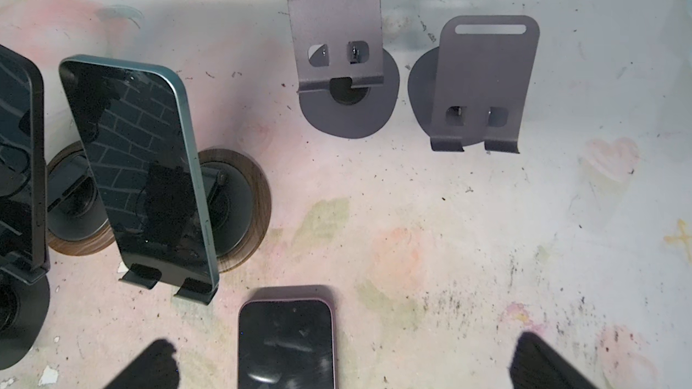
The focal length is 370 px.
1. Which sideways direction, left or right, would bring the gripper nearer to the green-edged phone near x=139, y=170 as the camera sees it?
left
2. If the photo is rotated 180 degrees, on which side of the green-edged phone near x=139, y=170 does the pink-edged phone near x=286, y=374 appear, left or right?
left
